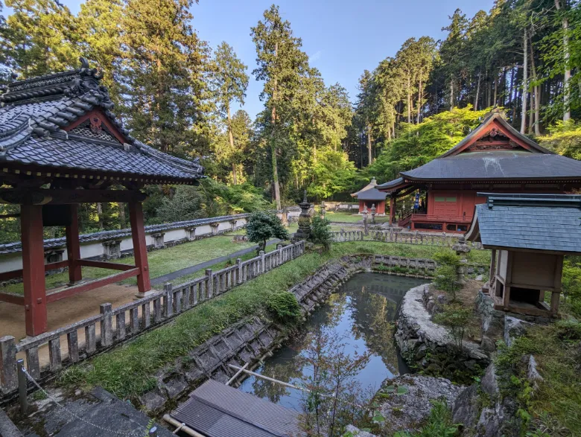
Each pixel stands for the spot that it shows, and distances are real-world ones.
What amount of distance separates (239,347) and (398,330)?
15.2 feet

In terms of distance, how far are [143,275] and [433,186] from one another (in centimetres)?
1688

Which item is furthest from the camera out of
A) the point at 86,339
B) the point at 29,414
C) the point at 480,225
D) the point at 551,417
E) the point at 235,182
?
the point at 235,182

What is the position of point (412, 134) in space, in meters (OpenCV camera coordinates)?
(12.51, -8.64, 26.81)

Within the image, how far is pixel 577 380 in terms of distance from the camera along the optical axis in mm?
3008

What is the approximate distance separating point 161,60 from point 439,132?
77.7 ft

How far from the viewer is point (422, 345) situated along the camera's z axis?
6.44 m

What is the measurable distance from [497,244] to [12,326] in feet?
31.9

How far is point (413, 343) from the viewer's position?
668 centimetres

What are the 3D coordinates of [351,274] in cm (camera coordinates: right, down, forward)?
(305, 277, 1295)

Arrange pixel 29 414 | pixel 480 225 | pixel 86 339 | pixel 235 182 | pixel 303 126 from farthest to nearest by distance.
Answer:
pixel 235 182, pixel 303 126, pixel 480 225, pixel 86 339, pixel 29 414

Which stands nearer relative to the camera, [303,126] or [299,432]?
[299,432]

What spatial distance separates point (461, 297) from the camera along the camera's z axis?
316 inches

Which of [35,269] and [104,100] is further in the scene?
[104,100]

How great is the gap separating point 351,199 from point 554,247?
118ft

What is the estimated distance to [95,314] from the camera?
234 inches

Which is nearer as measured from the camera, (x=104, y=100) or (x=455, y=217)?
(x=104, y=100)

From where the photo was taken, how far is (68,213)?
6.93 meters

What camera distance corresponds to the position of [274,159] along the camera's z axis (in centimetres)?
2600

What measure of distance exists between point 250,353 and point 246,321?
76 cm

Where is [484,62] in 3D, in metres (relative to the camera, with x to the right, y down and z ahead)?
(20.22, -16.30, 27.20)

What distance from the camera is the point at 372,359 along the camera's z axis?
6.70m

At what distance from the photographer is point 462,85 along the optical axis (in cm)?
3609
